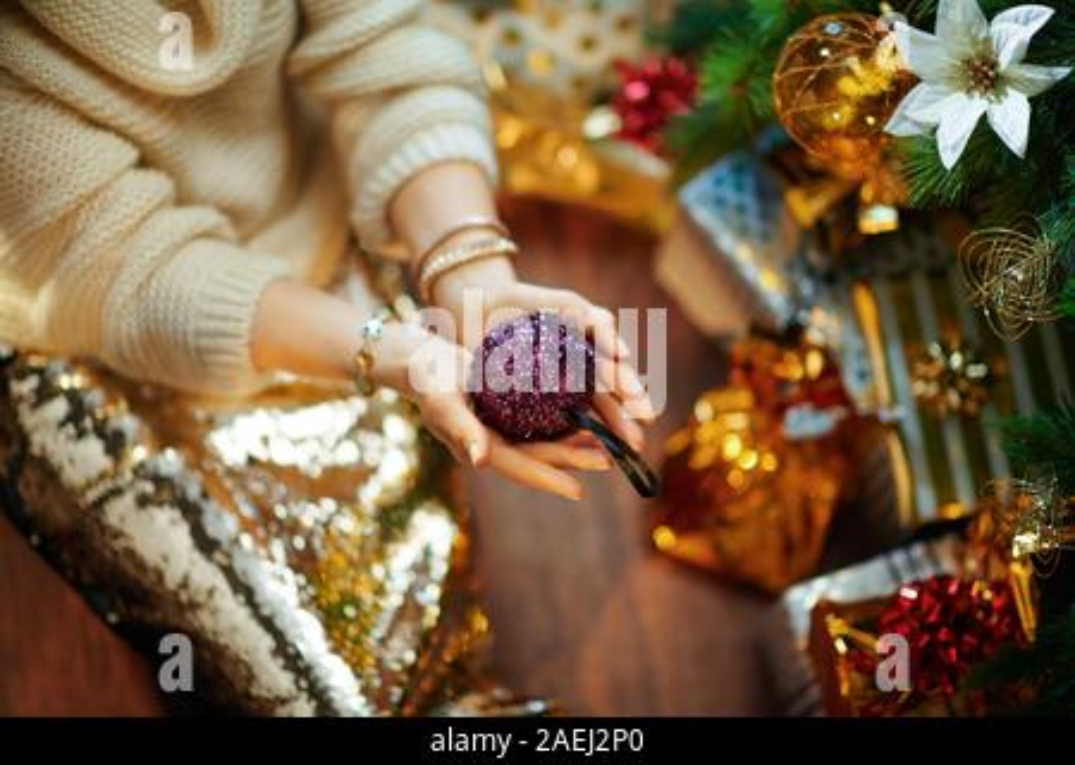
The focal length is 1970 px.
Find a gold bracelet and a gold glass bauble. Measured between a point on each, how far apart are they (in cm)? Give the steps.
Gold bracelet: at (462, 259), depth ≈ 125.7 cm
Gold glass bauble: at (839, 92), depth ≈ 119.7 cm
Difference in the image plane ≈ 25.1 cm
Depth difference = 125.7 − 119.7 = 6.0 cm
Total distance = √(difference in the image plane² + depth difference²) = √(25.1² + 6.0²) = 25.8 cm
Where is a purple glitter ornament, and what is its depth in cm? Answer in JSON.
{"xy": [533, 378], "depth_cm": 111.7}
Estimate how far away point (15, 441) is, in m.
1.31
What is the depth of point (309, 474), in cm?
133.8
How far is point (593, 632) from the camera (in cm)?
162.3
